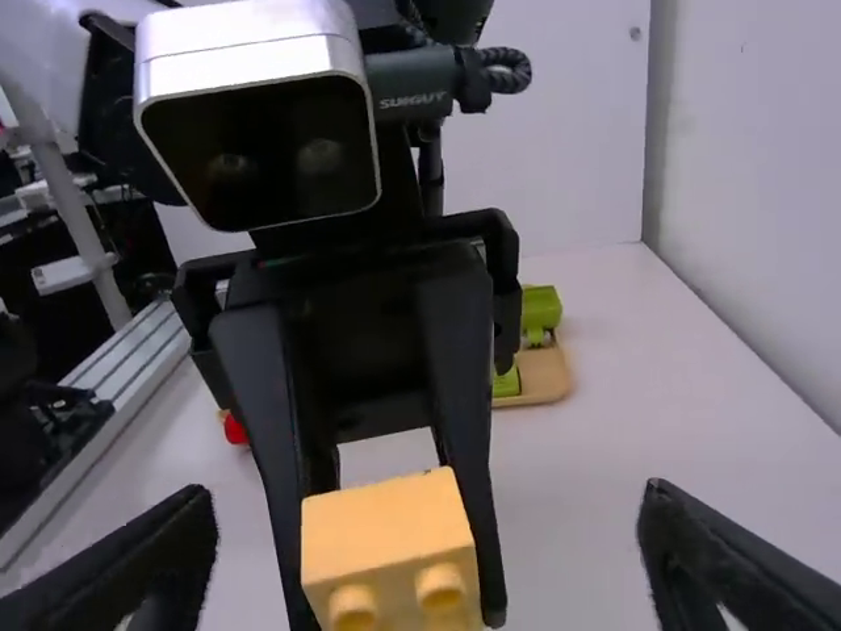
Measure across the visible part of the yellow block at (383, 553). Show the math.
Physical size ≈ 3.2 cm
Endpoints: (301, 560), (474, 547)
Size in pixels = √((474 - 301)² + (560 - 547)²) = 173 px
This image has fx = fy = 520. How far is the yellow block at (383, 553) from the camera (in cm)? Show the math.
Distance = focal length · physical size / size in pixels = 520 · 3.2 / 173 = 9.6 cm
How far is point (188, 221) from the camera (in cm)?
84.3
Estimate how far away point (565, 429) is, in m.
0.475
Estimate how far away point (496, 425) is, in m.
0.493
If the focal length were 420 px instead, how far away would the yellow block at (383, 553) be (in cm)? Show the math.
Distance = focal length · physical size / size in pixels = 420 · 3.2 / 173 = 7.8 cm
